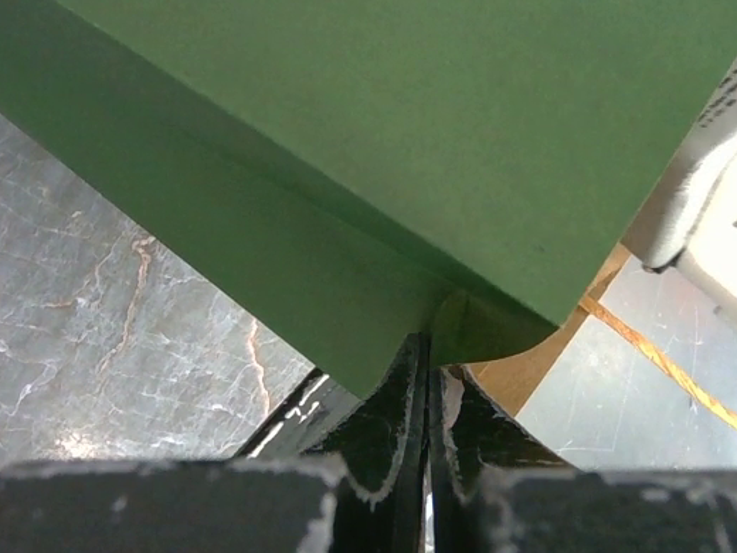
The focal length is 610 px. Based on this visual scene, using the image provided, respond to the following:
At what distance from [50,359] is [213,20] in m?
0.22

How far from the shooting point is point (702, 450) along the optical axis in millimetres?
558

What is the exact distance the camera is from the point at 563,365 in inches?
17.64

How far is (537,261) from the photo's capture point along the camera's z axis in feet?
0.31

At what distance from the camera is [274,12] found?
114mm

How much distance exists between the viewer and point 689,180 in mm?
109

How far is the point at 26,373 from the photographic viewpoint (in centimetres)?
28.4

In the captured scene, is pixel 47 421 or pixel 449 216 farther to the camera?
pixel 47 421

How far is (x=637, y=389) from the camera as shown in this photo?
498mm

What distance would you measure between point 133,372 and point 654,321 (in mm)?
403

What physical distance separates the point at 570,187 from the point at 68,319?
25.8 centimetres

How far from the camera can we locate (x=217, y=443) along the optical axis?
329 mm

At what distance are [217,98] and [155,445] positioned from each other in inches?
9.57

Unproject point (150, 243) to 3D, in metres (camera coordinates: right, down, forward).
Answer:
(-0.102, -0.016, 0.303)

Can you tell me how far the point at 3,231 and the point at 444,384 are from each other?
240 millimetres

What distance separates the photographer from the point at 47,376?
28.8 cm

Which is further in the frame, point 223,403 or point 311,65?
point 223,403

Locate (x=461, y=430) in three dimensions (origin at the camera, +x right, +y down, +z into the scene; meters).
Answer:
(0.013, 0.022, 0.085)

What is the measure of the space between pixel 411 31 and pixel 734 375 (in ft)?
1.98

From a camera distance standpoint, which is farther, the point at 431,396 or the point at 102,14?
the point at 102,14

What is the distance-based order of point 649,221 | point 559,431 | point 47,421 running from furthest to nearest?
point 559,431
point 47,421
point 649,221

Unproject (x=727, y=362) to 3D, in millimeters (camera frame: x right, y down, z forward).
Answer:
(353, 85, 566)

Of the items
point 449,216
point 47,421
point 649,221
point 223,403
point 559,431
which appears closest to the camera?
point 449,216
